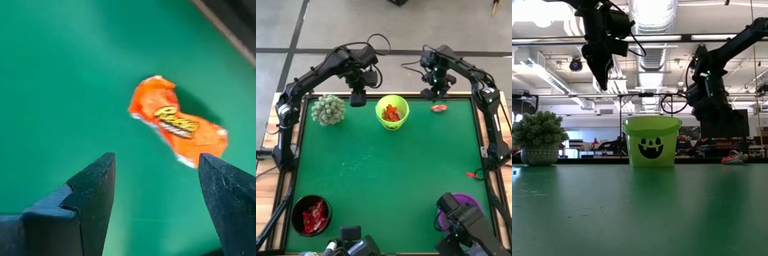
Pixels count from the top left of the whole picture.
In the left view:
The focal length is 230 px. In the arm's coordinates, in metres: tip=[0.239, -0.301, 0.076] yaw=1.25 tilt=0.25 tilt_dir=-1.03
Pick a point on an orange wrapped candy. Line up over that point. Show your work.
Orange wrapped candy: at (177, 128)
Where the gripper would land: (169, 116)
Offset right in the picture ≈ 0.006 m
Offset up in the picture ≈ -0.009 m
Picture right, in the arm's axes = (cos(yaw), sin(yaw)) = (cos(1.25), sin(1.25)) = (0.315, 0.949)
Picture up, in the arm's axes = (-sin(yaw), cos(yaw)) = (-0.949, 0.315)
Move = offset right × picture right + offset up × picture up = 0.006 × (0.315, 0.949) + (-0.009) × (-0.949, 0.315) = (0.010, 0.003) m
Goal = tip + move = (0.239, -0.301) + (0.010, 0.003) = (0.249, -0.298) m
Length of the move = √(0.010² + 0.003²) = 0.010 m
Lined up before the move (within 0.02 m)? 0.010 < 0.02, so yes
